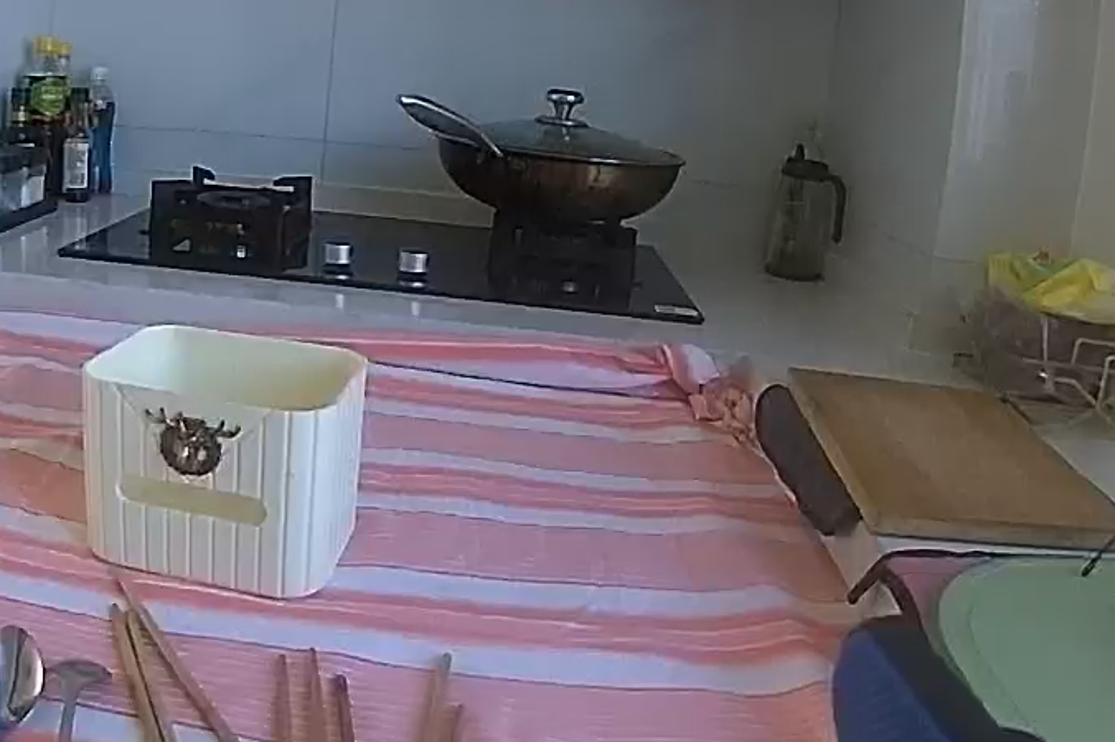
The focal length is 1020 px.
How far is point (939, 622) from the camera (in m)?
0.474
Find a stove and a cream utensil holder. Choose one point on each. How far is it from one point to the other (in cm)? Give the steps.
Stove: at (259, 230), depth ≈ 129.5 cm
Cream utensil holder: at (223, 446), depth ≈ 58.1 cm
Offset across the image ≈ 20.6 cm
Depth offset = 129.5 - 58.1 = 71.4 cm
Straight-line distance = √(offset across the image² + depth offset²) = √(20.6² + 71.4²) = 74.3 cm
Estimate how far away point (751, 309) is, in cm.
121.4
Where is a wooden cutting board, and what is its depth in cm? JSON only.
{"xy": [927, 460], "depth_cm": 69.1}
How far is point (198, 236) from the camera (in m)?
1.286
